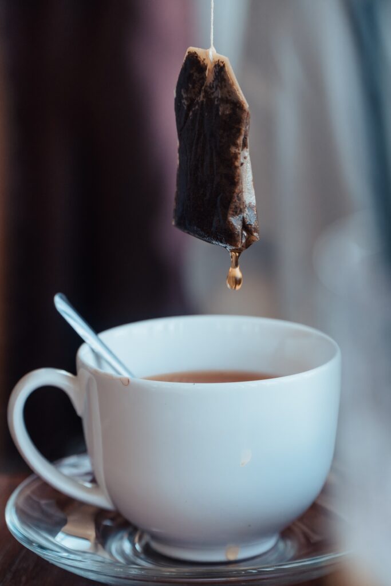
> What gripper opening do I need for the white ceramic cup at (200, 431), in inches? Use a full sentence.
Edge to edge, the white ceramic cup at (200, 431) spans 3.1 inches.
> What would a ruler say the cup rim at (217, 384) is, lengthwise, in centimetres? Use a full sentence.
At its longest, the cup rim at (217, 384) measures roughly 9.0 centimetres.
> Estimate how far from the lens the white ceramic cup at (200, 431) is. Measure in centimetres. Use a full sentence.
In this image, the depth of the white ceramic cup at (200, 431) is roughly 32.1 centimetres.
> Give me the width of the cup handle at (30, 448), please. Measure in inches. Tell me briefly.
Measured across, the cup handle at (30, 448) comes to 1.0 inches.
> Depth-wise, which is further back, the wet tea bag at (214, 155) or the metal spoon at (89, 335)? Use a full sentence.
Of the wet tea bag at (214, 155) and the metal spoon at (89, 335), the more remote from the camera is the metal spoon.
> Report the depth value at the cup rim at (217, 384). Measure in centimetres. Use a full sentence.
In this image, the depth of the cup rim at (217, 384) is roughly 32.0 centimetres.
